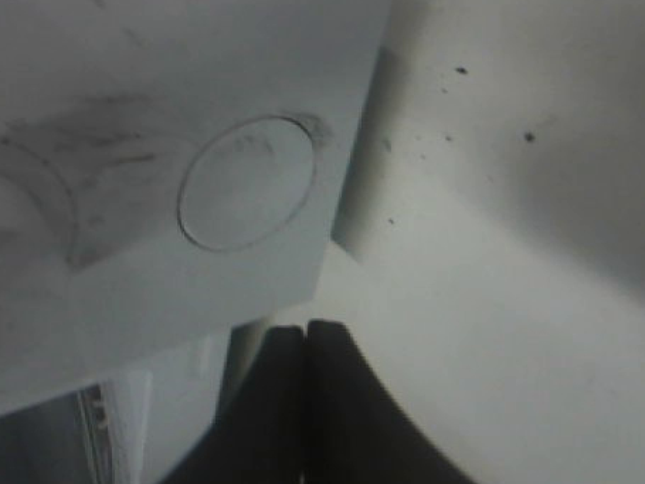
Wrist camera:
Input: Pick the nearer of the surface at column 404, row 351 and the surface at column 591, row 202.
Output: surface at column 591, row 202
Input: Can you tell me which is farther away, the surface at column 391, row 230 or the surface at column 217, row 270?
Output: surface at column 391, row 230
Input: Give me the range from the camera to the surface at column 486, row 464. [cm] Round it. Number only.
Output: 18
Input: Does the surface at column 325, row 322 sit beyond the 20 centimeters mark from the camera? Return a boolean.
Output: False
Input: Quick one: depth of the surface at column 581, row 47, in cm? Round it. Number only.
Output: 14
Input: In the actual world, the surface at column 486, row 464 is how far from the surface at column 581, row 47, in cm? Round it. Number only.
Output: 10
